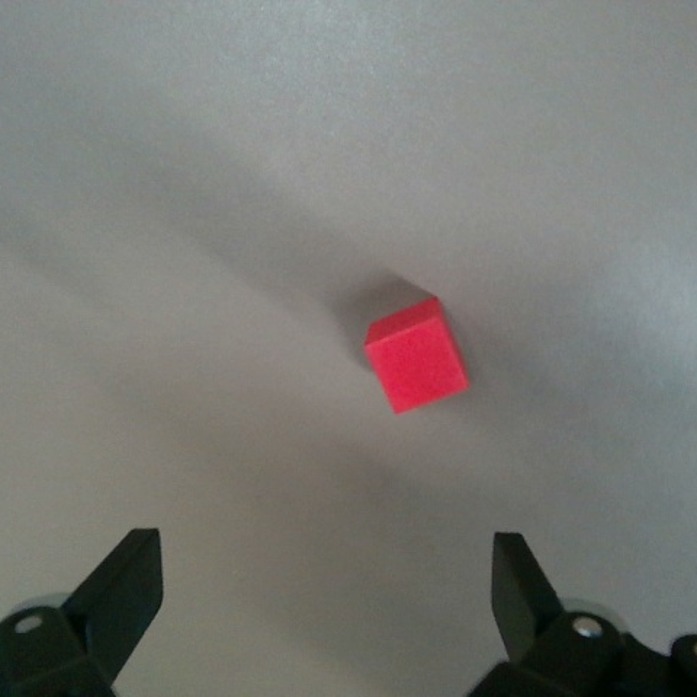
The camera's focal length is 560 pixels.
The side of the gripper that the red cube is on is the right.
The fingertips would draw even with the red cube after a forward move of six centimetres.
